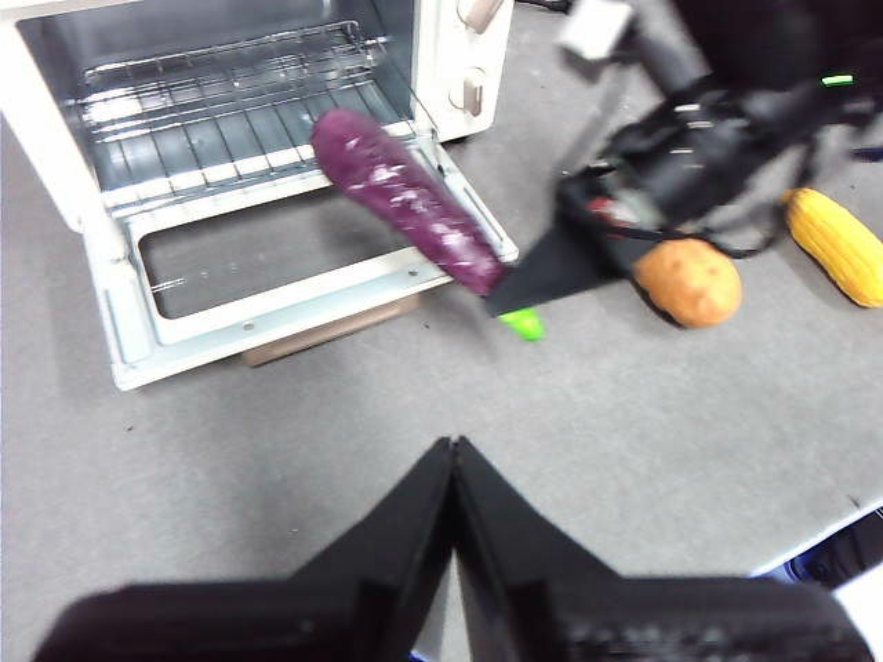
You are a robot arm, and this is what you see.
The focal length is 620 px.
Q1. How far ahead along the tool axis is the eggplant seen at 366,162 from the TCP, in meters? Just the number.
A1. 0.294

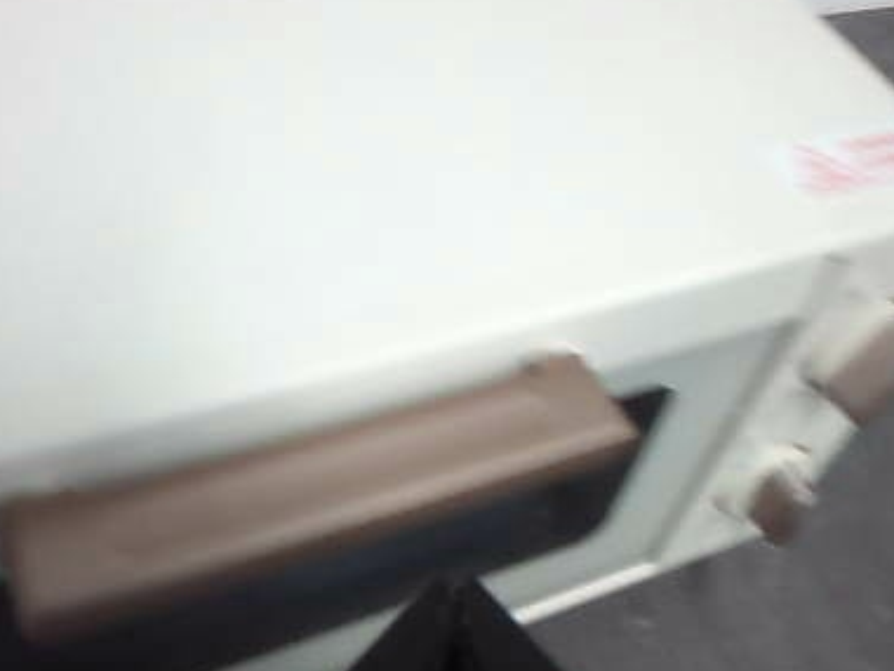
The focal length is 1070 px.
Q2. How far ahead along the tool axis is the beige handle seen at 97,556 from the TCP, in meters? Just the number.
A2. 0.075

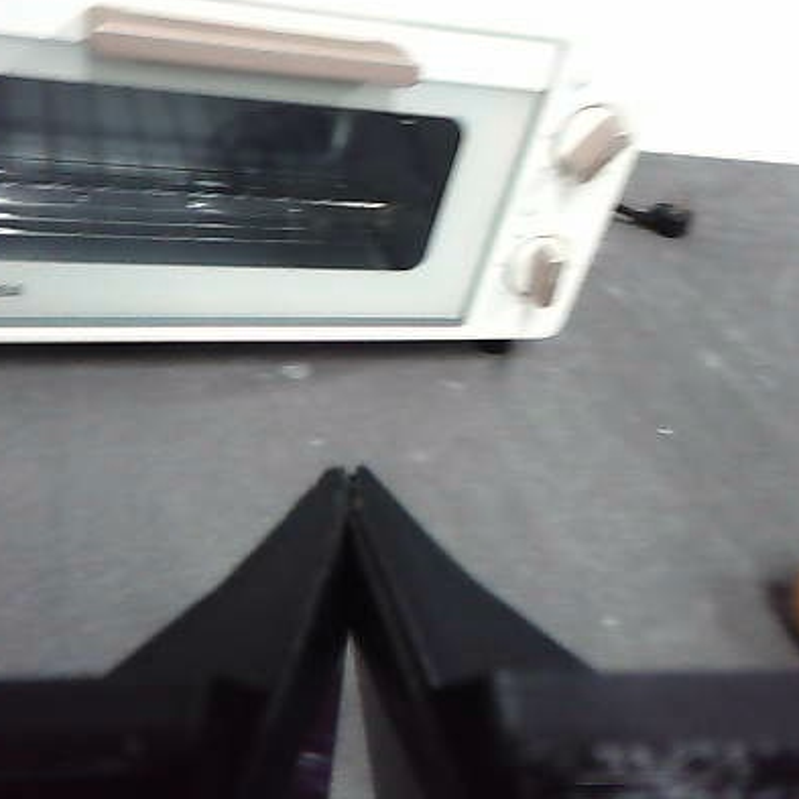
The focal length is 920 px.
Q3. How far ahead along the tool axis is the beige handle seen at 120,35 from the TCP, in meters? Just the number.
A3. 0.251

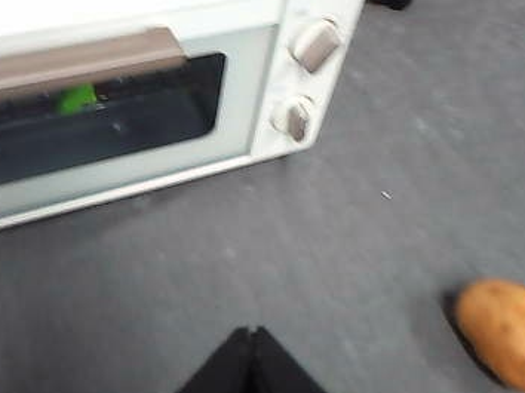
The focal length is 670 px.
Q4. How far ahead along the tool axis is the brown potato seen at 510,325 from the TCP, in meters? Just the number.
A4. 0.322

